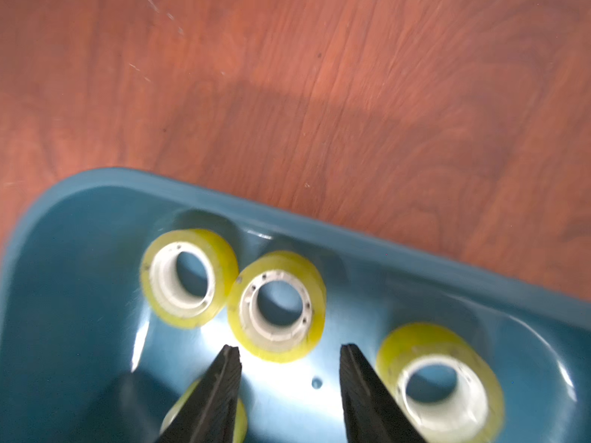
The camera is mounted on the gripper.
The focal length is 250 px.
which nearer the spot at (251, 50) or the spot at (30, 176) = The spot at (251, 50)
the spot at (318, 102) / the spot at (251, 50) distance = 4.5 centimeters
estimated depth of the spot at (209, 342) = 14.4 centimeters
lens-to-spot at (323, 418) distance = 13.5 centimeters
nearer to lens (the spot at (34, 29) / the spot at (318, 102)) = The spot at (318, 102)
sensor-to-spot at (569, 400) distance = 11.4 centimeters
